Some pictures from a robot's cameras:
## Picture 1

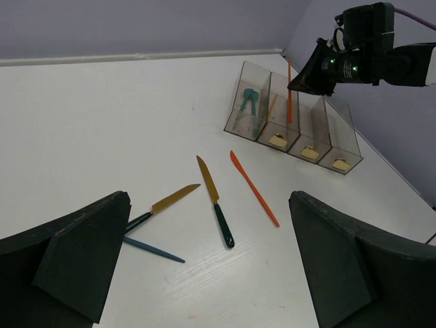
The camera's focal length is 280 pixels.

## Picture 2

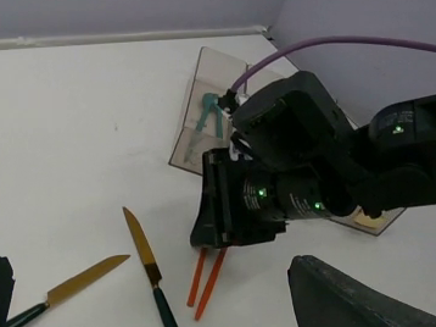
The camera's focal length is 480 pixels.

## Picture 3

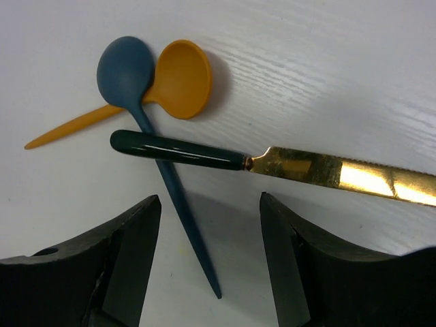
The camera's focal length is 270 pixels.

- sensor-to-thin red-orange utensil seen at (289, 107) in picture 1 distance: 73.7cm
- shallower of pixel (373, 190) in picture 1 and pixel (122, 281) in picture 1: pixel (122, 281) in picture 1
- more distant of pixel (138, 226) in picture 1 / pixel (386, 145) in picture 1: pixel (386, 145) in picture 1
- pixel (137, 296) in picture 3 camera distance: 10.9cm
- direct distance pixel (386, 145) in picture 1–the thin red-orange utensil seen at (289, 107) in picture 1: 32.0cm
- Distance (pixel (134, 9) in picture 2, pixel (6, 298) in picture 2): 75.8cm
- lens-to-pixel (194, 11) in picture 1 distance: 70.2cm
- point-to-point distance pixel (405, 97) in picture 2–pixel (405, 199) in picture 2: 56.6cm
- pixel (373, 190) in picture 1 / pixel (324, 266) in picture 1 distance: 65.0cm
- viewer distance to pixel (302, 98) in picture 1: 77.7cm
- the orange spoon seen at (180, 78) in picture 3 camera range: 14.9cm
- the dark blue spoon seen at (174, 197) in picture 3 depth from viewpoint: 16.8cm
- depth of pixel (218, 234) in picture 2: 47.9cm
